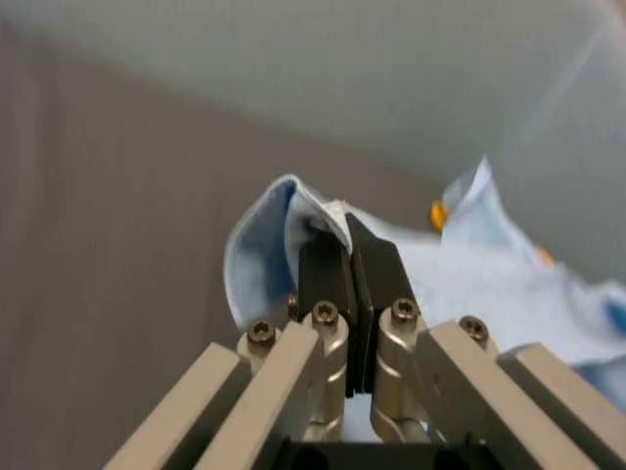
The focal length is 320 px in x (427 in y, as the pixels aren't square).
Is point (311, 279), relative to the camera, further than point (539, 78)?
No

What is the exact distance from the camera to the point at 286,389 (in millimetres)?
68

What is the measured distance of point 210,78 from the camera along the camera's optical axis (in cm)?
51.9

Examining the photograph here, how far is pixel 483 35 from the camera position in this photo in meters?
0.573

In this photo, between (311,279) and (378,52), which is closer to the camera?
(311,279)

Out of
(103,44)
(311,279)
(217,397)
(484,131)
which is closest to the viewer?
(217,397)

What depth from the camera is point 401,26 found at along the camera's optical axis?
0.540 meters

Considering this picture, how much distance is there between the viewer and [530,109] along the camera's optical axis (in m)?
0.657

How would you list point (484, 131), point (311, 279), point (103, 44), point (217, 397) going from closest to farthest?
point (217, 397) < point (311, 279) < point (103, 44) < point (484, 131)

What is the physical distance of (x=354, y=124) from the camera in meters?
0.612

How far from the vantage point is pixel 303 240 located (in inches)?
5.28

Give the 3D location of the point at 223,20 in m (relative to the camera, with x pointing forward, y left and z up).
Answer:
(0.484, 0.132, 0.249)

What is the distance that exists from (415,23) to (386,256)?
529 millimetres

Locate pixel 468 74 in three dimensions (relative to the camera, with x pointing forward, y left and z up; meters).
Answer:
(0.605, -0.305, 0.233)

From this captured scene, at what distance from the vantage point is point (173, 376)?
0.242 meters

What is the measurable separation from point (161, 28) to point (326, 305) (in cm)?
50.3

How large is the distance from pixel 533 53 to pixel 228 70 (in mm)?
574

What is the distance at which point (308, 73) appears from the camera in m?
0.548

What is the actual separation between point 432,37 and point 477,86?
137 mm

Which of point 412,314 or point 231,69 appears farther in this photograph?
point 231,69

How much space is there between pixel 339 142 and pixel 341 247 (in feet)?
1.698

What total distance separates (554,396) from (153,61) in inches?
22.28

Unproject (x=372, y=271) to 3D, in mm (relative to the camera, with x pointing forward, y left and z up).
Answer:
(112, -22, -9)
